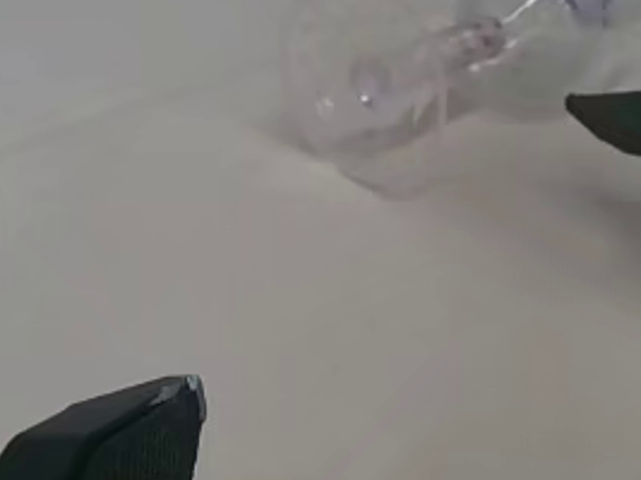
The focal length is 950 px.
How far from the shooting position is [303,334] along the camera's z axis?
10.07 inches

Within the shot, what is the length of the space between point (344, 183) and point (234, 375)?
102mm

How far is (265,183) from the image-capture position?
0.316 m

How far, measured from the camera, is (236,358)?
0.800ft

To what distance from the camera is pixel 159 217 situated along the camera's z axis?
29.3 cm

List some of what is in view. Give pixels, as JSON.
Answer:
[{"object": "wine glass", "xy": [462, 54]}]

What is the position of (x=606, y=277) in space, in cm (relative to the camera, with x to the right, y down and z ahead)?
(9.2, 1.2, 29.6)

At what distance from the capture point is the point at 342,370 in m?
0.245

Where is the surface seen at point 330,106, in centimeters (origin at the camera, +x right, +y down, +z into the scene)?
(0.4, -4.5, 33.2)

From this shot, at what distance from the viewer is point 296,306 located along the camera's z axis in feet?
0.871

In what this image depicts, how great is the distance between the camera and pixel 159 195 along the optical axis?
303 mm

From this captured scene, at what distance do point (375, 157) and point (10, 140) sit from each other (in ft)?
0.388

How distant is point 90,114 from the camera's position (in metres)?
0.339

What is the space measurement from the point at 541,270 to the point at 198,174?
0.375 feet
